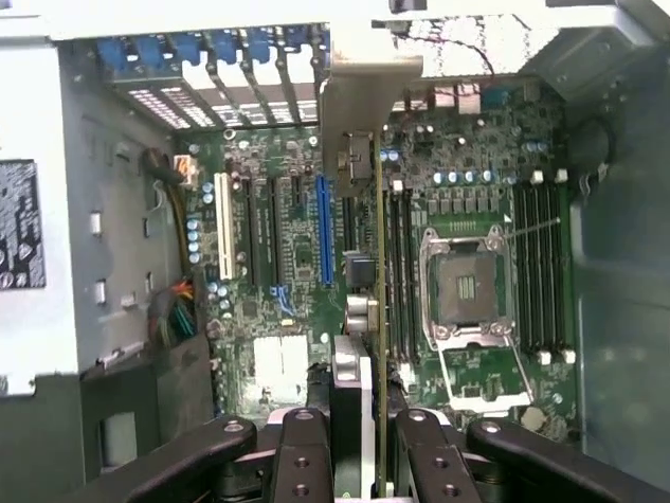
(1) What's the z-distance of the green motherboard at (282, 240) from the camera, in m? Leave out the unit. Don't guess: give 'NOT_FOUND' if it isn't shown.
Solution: 0.350
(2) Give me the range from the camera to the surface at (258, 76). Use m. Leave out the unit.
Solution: 0.252
